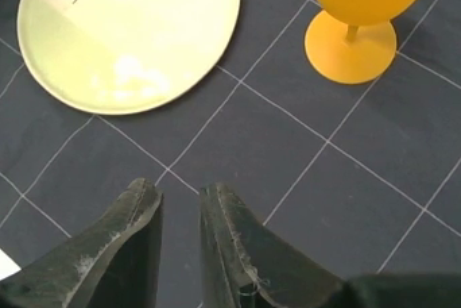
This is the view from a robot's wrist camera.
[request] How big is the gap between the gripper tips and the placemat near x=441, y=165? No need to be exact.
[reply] About 32 cm
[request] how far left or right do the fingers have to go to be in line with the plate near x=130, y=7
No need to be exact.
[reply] Left: 5 cm
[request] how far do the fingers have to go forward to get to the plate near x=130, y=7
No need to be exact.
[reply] About 32 cm
